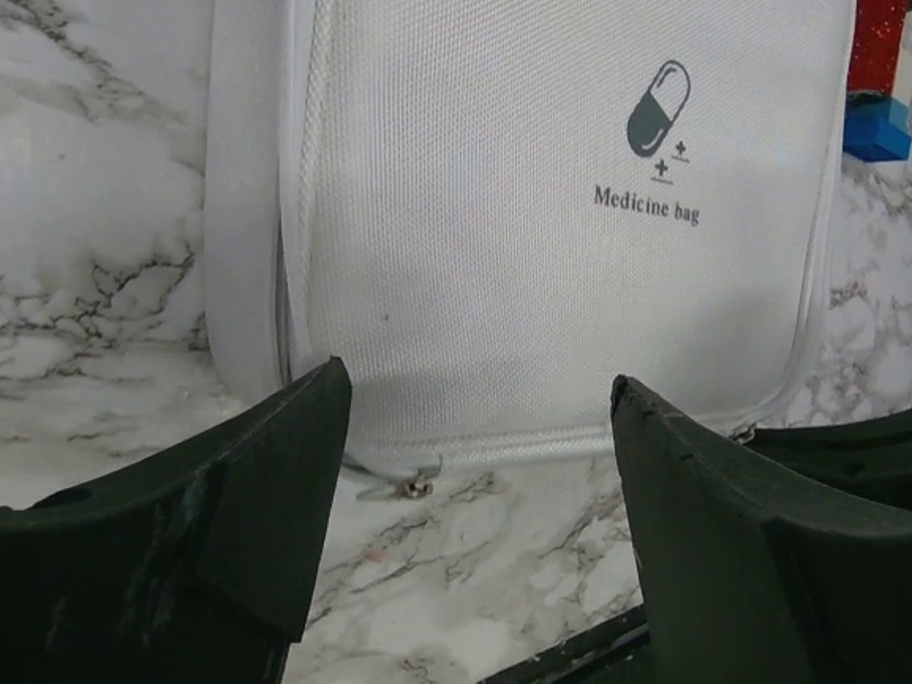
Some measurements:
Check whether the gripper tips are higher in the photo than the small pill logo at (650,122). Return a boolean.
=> False
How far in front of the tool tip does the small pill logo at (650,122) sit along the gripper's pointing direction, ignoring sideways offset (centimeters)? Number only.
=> 10.9
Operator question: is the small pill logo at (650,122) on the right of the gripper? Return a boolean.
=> True
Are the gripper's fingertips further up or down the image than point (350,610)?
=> Up
